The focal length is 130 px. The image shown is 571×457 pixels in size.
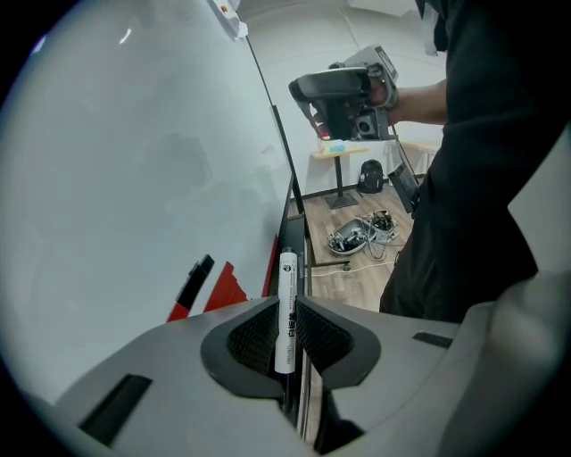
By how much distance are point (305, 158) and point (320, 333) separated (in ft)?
6.908

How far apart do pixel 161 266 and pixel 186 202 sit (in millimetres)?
46

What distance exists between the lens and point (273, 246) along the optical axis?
224 mm

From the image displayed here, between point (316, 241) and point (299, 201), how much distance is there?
0.714 meters

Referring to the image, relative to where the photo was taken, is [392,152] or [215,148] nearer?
[215,148]

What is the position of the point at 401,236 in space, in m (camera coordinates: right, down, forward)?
(1.115, 0.069, 1.055)

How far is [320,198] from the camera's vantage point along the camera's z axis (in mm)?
2017

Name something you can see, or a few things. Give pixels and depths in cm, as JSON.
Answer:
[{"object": "whiteboard marker", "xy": [287, 278], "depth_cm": 11.9}]

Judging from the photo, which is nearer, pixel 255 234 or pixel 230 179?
pixel 230 179

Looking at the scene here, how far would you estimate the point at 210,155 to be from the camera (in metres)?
0.108

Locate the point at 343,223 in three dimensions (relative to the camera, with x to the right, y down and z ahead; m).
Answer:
(0.660, -0.069, 1.426)

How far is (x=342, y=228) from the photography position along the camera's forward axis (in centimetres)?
121.7

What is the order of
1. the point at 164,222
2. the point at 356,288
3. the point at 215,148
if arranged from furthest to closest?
the point at 356,288
the point at 215,148
the point at 164,222

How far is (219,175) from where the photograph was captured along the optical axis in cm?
11.9

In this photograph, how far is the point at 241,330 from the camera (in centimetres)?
6.1

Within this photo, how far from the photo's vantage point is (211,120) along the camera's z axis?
0.360 ft

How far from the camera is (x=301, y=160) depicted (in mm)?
1851

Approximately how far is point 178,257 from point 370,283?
110.8cm
